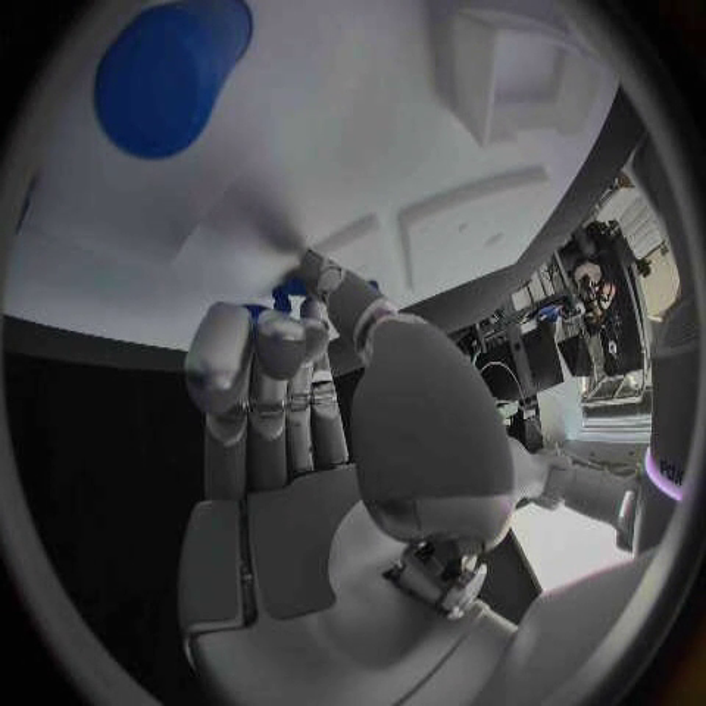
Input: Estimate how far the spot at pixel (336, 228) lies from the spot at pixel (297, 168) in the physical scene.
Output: 4.3 centimeters
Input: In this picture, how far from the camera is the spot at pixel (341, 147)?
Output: 6.7 centimeters
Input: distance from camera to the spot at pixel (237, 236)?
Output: 8.9 centimeters
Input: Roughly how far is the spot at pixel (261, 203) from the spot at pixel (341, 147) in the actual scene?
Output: 4.2 centimeters
